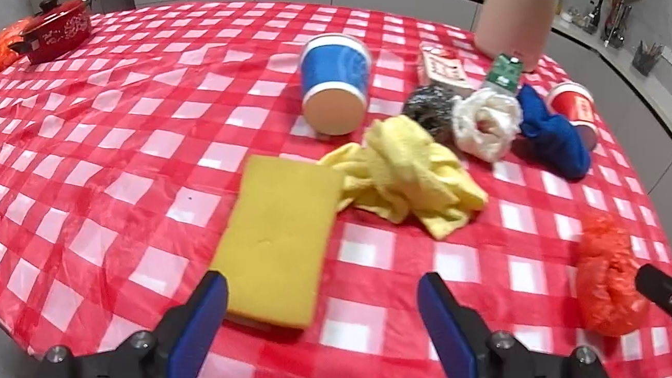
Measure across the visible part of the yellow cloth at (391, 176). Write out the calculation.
Actual size: about 8.6 cm
Edges: (364, 143), (442, 238)
Size in pixels = sqrt((442 - 364)^2 + (238 - 143)^2) = 123 px
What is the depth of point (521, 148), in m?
0.288
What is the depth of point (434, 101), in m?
0.258
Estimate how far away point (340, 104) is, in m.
0.251
